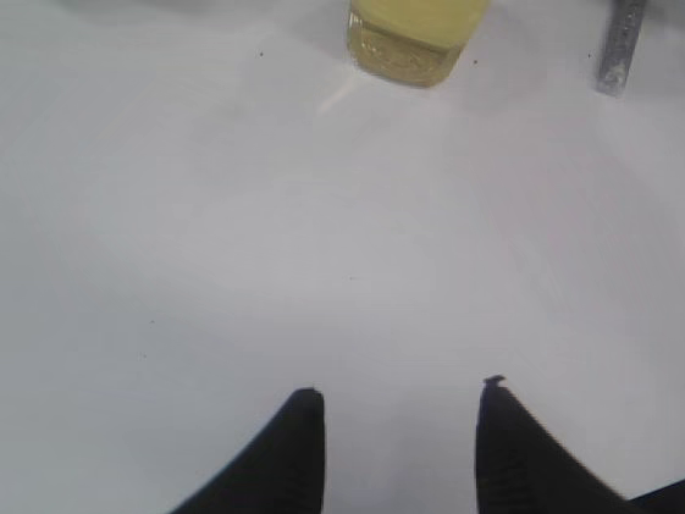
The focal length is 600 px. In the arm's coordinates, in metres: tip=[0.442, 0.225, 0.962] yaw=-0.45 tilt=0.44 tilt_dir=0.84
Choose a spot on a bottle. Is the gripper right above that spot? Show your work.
Bottle: at (408, 42)
Spot straight below the gripper: (348, 354)
Gap right in the picture ≈ 0.025 m
Gap up in the picture ≈ 0.152 m
Picture right, in the arm's axes = (cos(yaw), sin(yaw)) = (cos(-0.45), sin(-0.45)) = (0.900, -0.435)
Picture up, in the arm's axes = (-sin(yaw), cos(yaw)) = (0.435, 0.900)
Move = gap right · picture right + gap up · picture up = 0.025 · (0.900, -0.435) + 0.152 · (0.435, 0.900) = (0.089, 0.126) m
Target = tip + move = (0.442, 0.225) + (0.089, 0.126) = (0.531, 0.351) m
Distance to move = √(0.089² + 0.126²) = 0.154 m
Lined up (within 0.02 m)? 0.154 ≥ 0.02, so no
